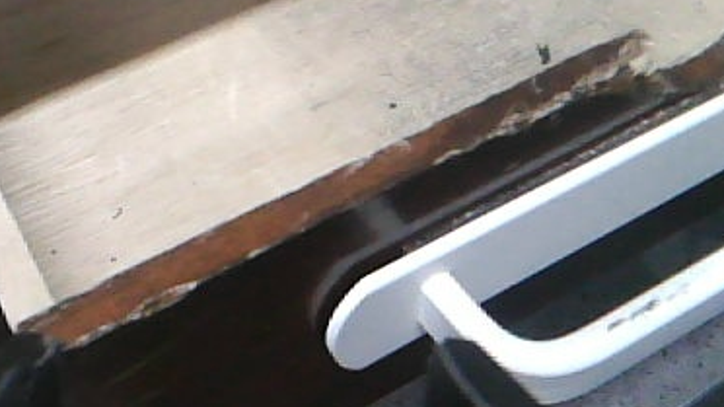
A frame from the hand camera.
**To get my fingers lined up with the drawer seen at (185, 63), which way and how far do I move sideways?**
left 0.015 m

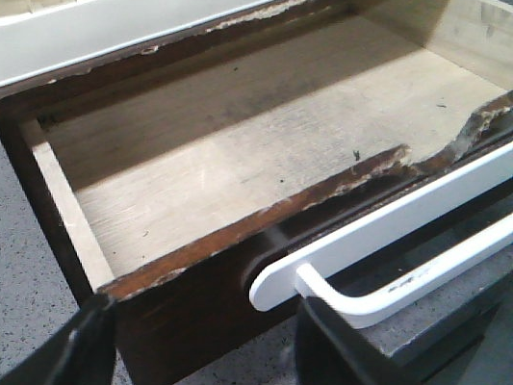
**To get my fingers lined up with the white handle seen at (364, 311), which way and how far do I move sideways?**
right 0.061 m

